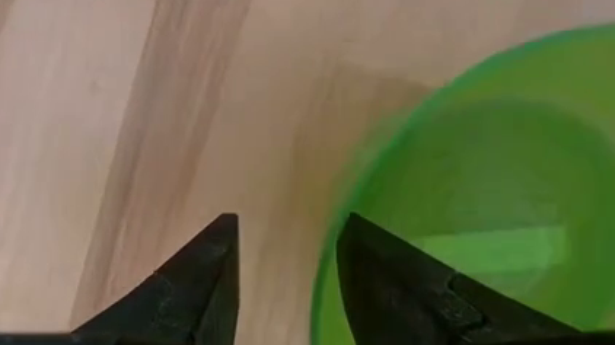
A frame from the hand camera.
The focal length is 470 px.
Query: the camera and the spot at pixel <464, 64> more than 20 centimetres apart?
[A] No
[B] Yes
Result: [A] No
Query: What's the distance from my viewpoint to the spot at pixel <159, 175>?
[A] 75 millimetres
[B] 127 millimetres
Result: [B] 127 millimetres
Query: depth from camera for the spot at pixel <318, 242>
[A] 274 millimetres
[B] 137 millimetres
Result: [B] 137 millimetres
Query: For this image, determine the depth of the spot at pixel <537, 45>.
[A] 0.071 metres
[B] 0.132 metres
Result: [B] 0.132 metres
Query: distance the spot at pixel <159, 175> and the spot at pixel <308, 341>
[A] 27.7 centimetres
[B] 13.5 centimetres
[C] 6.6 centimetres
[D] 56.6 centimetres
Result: [C] 6.6 centimetres
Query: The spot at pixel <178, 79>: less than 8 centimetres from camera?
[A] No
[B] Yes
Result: [A] No
